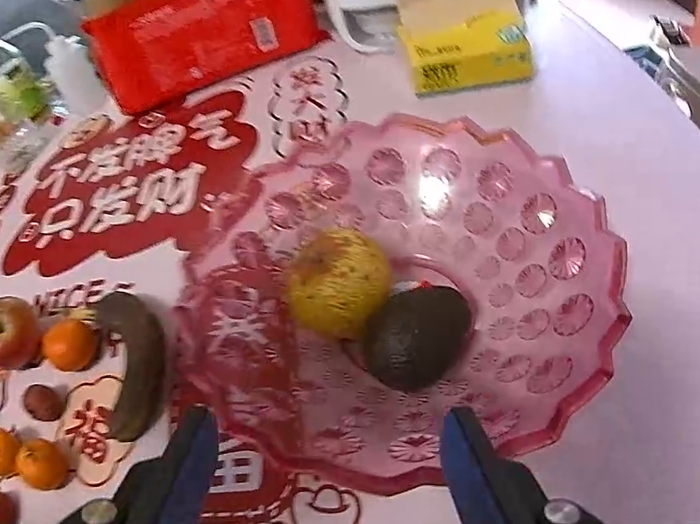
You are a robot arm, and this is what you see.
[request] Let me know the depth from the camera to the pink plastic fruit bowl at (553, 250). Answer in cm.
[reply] It's roughly 29.4 centimeters from the lens.
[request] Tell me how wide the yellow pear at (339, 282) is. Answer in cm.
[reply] 6.3 centimeters or so.
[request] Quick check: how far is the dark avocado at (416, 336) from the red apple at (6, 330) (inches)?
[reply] 13.0 inches or so.
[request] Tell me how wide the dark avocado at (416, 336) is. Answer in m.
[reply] My estimate is 0.072 meters.
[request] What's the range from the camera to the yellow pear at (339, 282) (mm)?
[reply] Estimated at 290 millimeters.
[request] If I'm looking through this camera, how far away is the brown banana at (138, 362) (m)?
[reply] Approximately 0.325 meters.
